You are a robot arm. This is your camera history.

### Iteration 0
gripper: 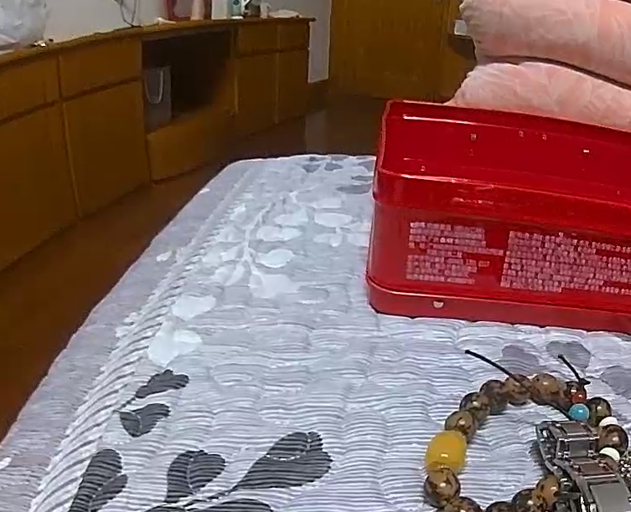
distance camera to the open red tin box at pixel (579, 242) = 0.21 metres.
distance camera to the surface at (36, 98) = 1.33 metres.

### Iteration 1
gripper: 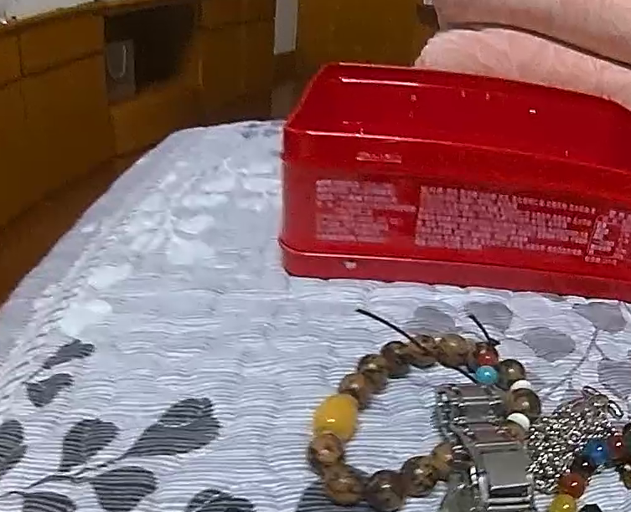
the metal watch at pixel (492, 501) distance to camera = 0.11 metres.
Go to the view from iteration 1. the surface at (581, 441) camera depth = 0.14 metres.
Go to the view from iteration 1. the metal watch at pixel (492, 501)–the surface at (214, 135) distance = 0.40 metres.
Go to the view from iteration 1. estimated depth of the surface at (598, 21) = 0.81 metres.
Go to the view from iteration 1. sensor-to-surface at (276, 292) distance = 0.23 metres.
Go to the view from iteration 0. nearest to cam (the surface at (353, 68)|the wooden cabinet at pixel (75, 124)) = The wooden cabinet at pixel (75, 124).
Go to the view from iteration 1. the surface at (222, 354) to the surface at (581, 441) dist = 0.13 metres.
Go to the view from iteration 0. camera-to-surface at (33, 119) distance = 1.34 metres.
